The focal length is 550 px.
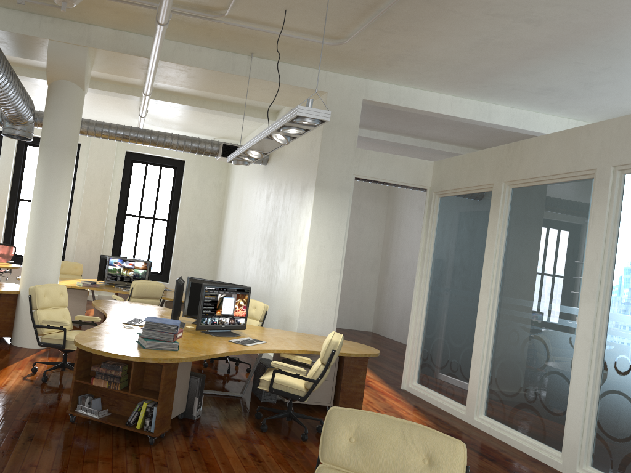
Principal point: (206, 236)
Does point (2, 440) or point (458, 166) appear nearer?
point (2, 440)

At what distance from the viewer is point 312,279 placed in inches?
308

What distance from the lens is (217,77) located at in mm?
7891

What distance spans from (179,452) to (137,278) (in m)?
6.12

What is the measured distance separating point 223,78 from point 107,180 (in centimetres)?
671

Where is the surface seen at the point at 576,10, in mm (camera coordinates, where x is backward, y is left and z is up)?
(-5309, -3596, 2194)

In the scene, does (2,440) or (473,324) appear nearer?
(2,440)

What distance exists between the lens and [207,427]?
514 centimetres

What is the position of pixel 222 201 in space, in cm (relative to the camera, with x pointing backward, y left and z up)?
(-1466, -44, 95)

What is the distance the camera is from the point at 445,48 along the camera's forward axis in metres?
6.56

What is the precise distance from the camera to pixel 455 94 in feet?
26.6

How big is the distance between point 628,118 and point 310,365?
12.8ft

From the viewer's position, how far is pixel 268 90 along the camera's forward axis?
8139 millimetres

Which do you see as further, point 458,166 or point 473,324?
point 458,166

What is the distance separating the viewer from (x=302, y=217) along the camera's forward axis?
8.17 meters

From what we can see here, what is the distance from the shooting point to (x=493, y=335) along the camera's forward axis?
6.49 m

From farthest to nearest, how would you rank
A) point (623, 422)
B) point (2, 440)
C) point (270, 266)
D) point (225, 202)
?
point (225, 202) > point (270, 266) > point (623, 422) > point (2, 440)

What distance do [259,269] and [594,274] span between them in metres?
5.72

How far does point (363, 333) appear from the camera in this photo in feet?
48.1

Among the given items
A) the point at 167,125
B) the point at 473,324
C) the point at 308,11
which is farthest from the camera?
the point at 167,125

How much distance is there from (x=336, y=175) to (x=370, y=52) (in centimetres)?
174

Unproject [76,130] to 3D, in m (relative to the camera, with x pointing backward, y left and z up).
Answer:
(-7.69, 1.82, 1.50)

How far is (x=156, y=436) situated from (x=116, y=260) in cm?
608
